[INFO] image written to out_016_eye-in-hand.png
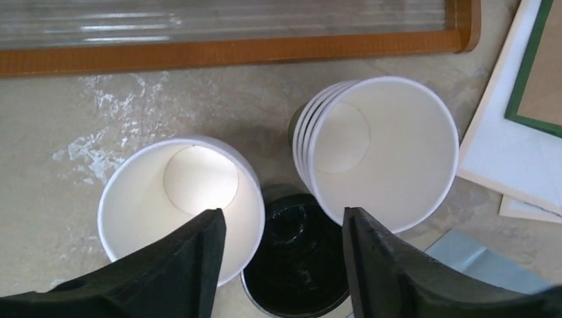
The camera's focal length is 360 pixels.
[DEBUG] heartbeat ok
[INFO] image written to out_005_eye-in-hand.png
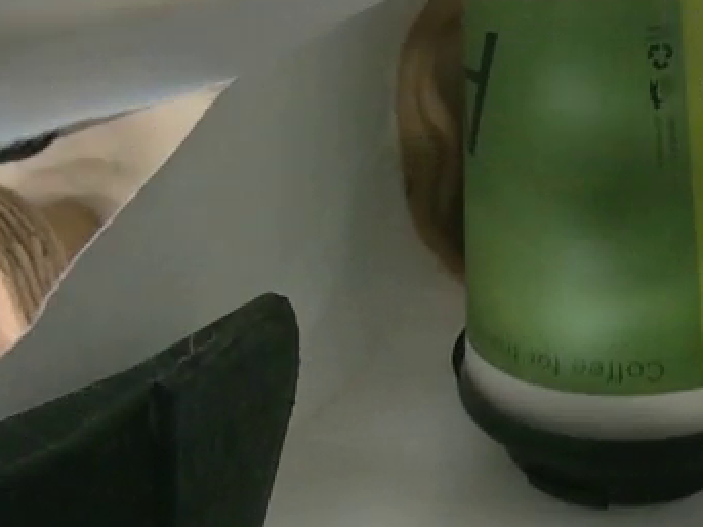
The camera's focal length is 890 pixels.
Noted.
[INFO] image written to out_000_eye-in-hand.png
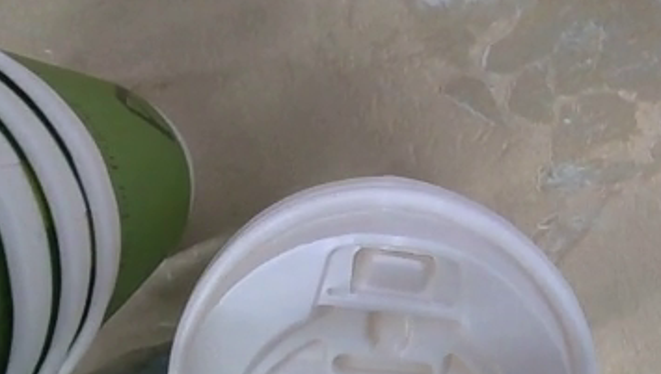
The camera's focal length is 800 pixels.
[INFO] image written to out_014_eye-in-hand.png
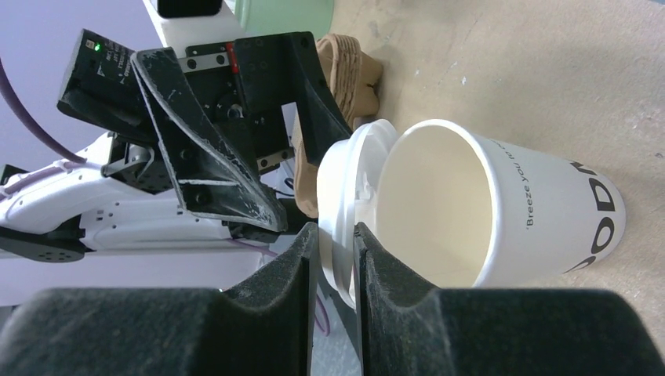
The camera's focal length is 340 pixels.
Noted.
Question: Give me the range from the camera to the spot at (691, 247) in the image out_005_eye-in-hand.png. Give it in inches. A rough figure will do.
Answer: 7 in

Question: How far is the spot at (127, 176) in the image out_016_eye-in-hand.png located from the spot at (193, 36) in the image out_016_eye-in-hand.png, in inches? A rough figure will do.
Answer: 7 in

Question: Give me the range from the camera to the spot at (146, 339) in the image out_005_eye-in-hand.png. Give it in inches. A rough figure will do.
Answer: 7 in

